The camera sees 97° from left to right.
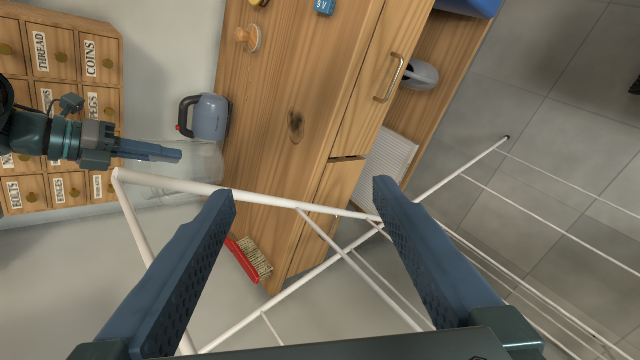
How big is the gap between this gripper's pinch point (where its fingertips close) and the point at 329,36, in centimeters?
52.1

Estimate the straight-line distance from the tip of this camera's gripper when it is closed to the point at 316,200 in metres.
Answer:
0.581

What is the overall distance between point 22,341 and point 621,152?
169.3cm

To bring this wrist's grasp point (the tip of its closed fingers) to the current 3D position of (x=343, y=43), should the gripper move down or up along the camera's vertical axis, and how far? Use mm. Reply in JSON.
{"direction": "up", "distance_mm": 279}

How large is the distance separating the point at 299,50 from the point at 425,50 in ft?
2.208

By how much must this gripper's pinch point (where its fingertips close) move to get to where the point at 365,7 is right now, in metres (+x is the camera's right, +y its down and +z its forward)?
(0.093, -0.323, 0.352)

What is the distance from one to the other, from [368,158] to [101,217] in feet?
3.457

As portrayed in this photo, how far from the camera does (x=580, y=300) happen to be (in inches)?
40.52

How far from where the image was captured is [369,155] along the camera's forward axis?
1320 millimetres

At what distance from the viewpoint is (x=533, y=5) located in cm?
103.1

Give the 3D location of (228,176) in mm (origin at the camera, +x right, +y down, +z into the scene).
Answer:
(-314, -12, 979)

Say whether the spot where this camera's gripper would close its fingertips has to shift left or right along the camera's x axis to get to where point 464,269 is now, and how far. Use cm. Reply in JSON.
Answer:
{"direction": "right", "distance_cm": 5.4}

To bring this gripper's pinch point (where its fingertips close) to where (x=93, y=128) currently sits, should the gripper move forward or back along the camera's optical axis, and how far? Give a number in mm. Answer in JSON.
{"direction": "forward", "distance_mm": 264}

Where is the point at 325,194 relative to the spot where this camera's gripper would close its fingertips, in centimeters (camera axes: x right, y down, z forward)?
(2.4, 3.0, 59.2)

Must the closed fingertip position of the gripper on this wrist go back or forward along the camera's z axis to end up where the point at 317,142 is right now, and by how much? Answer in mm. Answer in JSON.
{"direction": "forward", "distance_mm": 481}

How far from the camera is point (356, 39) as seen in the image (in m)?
0.542

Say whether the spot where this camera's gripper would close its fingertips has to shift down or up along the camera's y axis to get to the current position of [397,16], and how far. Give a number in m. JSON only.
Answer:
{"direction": "up", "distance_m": 0.338}

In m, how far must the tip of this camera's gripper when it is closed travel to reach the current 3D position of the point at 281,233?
0.646

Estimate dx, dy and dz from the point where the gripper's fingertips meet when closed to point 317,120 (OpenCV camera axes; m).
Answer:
(0.004, -0.142, 0.473)

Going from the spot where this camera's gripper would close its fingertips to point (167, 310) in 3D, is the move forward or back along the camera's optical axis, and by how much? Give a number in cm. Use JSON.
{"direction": "back", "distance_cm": 8.2}
